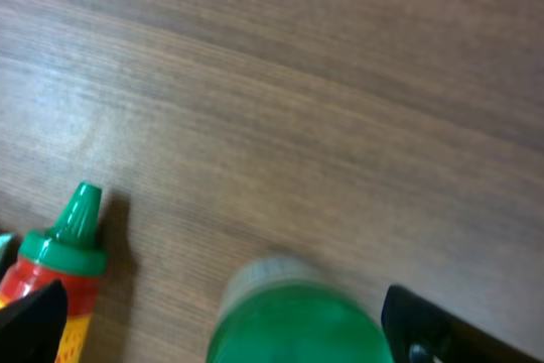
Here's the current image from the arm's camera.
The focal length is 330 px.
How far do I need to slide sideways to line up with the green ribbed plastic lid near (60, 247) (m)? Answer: Estimate: 0.078 m left.
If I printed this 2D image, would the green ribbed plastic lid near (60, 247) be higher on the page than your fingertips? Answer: Yes.
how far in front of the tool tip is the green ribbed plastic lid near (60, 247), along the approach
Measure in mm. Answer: About 55 mm, forward only.
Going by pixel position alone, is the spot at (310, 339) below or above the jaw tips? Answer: The spot at (310, 339) appears below the jaw tips in the picture.
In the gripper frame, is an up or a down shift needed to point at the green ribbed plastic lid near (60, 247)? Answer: The gripper should go down.
